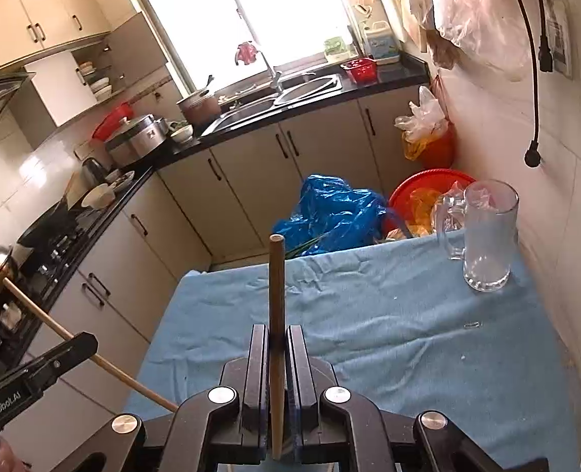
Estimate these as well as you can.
Of the spot at (176, 332) and the spot at (227, 121), the one farther from the camera is the spot at (227, 121).
The nearer to the camera, of the spot at (400, 256) and the spot at (370, 59), is the spot at (400, 256).
The distance from the camera to the spot at (374, 362) is 1.3 ft.
From the viewpoint of this photo, the spot at (265, 15) is 4.9 ft away.
The distance from the camera to the spot at (352, 23) is 4.6 ft.
A straight line from the spot at (176, 332) to the spot at (370, 59) would be 4.5 ft long.
